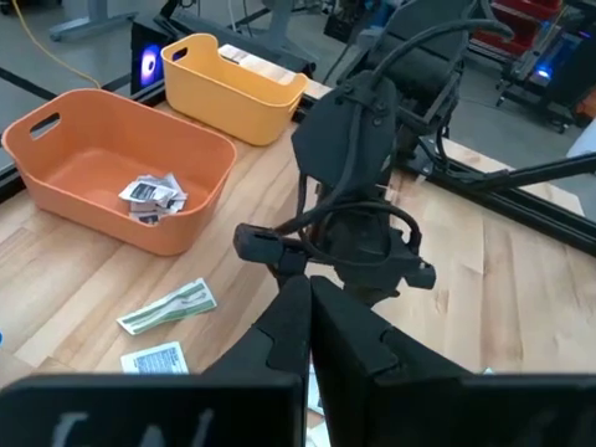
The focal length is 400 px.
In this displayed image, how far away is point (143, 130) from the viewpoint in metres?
0.460

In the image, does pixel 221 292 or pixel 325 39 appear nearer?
pixel 221 292

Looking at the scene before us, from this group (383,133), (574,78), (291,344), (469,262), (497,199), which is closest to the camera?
(291,344)

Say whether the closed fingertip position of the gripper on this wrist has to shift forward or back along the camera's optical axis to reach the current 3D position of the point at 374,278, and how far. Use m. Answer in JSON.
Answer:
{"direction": "forward", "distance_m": 0.196}

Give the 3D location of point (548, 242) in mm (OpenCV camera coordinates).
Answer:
(388, 30, 645)

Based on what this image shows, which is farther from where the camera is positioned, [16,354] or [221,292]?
[221,292]

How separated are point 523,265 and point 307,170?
1.486 ft

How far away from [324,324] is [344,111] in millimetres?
202

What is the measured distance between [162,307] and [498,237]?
49.3 centimetres

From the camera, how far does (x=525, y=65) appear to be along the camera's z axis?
3.614 meters

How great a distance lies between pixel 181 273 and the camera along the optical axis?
1.307 feet

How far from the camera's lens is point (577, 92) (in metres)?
3.529

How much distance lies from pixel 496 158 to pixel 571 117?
1.339 metres

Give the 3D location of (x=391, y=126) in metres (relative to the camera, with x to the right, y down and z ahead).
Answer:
(0.059, -0.062, 0.261)

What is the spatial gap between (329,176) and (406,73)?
0.114m

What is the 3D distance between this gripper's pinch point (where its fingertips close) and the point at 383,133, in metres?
0.177

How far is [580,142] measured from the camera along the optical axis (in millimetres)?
3137

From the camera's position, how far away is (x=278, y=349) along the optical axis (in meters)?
0.065

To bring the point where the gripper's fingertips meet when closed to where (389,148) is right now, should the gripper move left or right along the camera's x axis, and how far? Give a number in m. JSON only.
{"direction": "right", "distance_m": 0.055}

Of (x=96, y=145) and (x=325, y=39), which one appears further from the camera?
(x=325, y=39)

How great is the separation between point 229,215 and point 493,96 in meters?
3.849

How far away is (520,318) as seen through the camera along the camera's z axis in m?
0.502

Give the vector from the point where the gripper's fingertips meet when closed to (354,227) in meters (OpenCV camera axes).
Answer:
(0.039, -0.017, 0.198)

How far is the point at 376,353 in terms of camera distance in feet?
0.214

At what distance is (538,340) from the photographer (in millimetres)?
483

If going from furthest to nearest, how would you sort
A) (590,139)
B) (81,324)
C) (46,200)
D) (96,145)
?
(590,139) → (96,145) → (46,200) → (81,324)

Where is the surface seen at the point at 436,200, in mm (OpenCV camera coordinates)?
(213, -35, 634)
